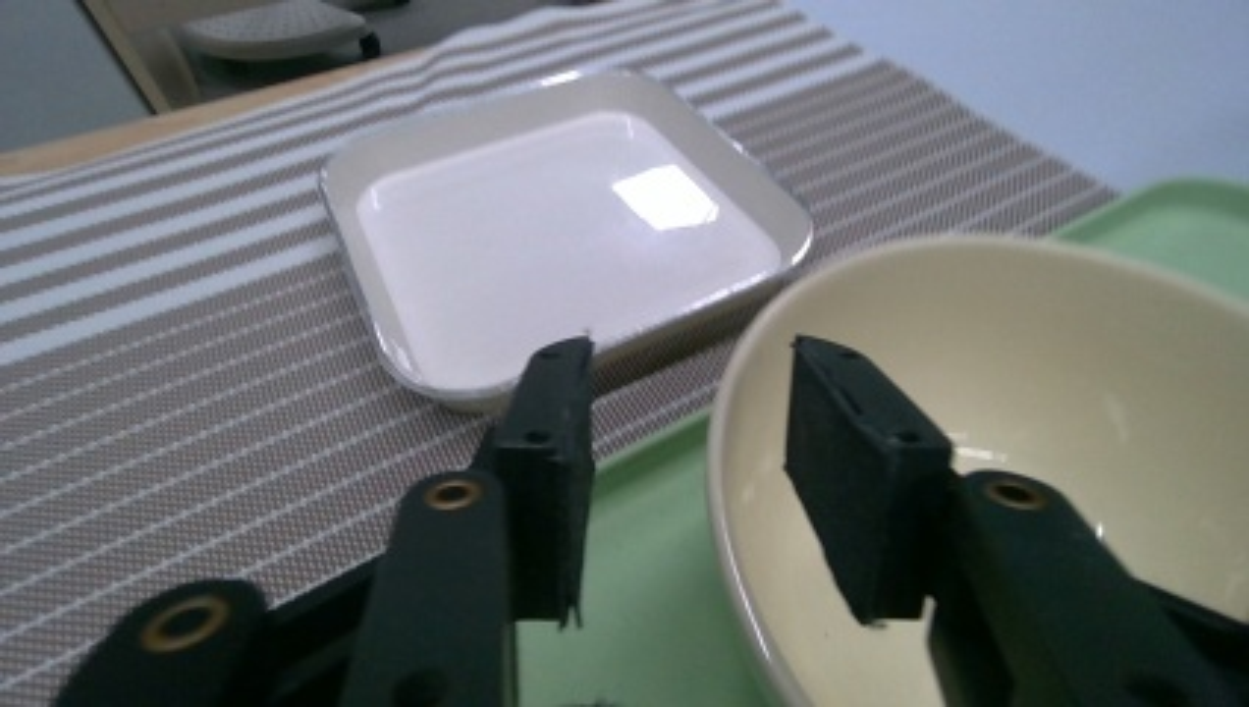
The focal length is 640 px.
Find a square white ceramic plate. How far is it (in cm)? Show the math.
Pixel: (552, 213)
Edges: (361, 297), (740, 151)
Apparent size = √((740 − 361)² + (297 − 151)²) = 406 px
Physical size ≈ 15.2 cm
Depth = focal length × physical size ÷ apparent size = 640 × 15.2 ÷ 406 = 24.0 cm
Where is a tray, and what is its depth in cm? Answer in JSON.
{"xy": [1176, 225], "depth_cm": 24.1}
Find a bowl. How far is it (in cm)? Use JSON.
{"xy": [1067, 354], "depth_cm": 14.5}
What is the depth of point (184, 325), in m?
0.22
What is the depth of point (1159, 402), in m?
0.14
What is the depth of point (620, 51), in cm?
34.2
